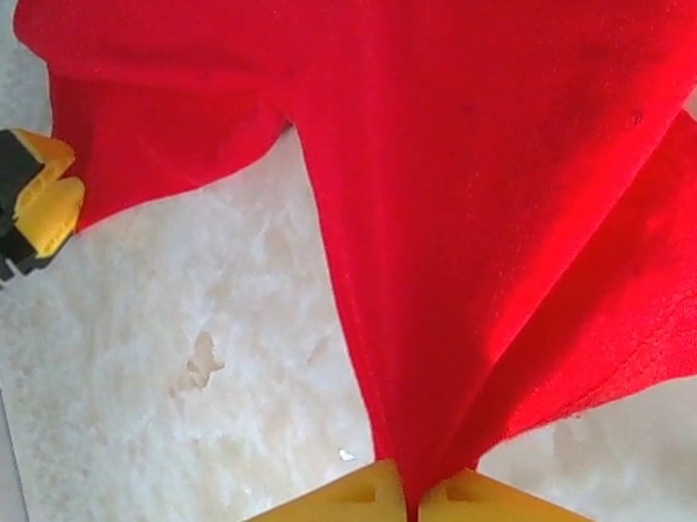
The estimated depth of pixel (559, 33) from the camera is 15.4 centimeters.
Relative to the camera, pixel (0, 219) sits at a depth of 41.3 centimeters.
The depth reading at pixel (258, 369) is 32.9 centimeters.
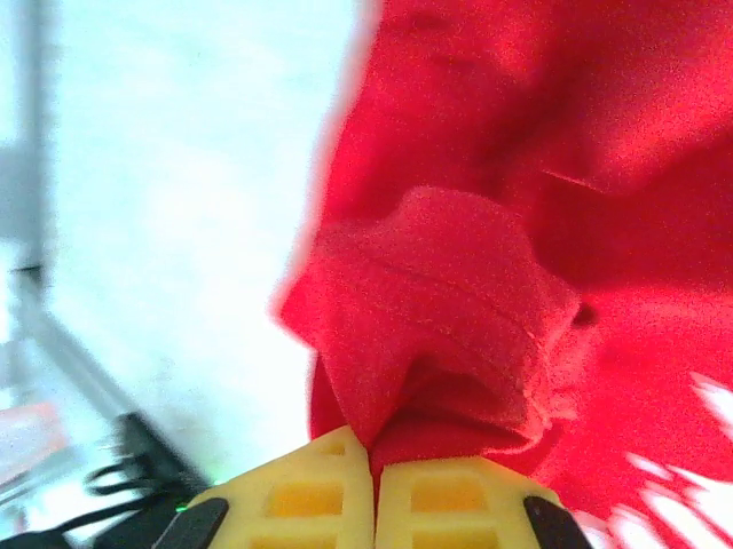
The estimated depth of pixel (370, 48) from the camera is 18.0 centimeters.
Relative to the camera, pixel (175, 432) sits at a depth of 33.2 centimeters.
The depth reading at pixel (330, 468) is 7.2 centimeters.
